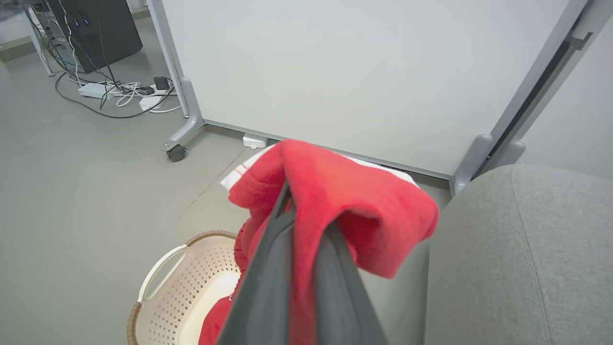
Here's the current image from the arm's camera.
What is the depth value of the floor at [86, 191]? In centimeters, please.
73.3 cm
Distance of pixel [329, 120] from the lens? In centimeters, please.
73.0 cm
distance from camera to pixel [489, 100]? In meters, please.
0.543 m
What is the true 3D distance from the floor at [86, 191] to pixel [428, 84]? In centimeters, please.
106.3 cm
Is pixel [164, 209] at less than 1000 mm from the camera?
Yes
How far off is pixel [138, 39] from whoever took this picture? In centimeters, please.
167.3 cm
